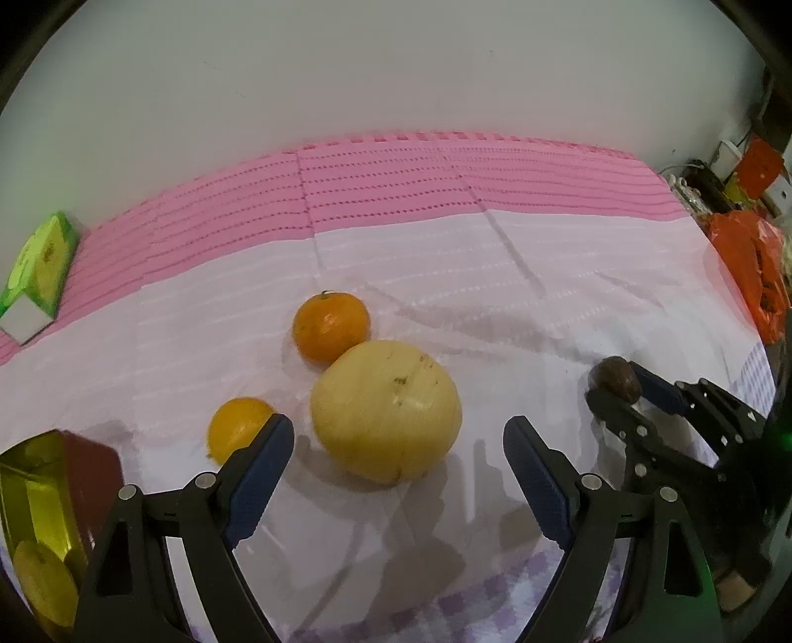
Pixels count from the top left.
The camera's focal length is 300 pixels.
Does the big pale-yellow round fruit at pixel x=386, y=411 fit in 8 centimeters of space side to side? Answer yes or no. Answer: yes
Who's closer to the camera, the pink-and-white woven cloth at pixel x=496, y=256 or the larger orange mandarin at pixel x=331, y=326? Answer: the larger orange mandarin
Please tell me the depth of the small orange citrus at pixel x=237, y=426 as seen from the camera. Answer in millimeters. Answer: 113 millimeters
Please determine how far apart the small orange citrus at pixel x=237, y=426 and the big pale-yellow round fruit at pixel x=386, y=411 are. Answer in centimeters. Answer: 6.5 centimeters
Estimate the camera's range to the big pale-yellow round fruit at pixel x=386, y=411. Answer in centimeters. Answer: 10.7 centimeters
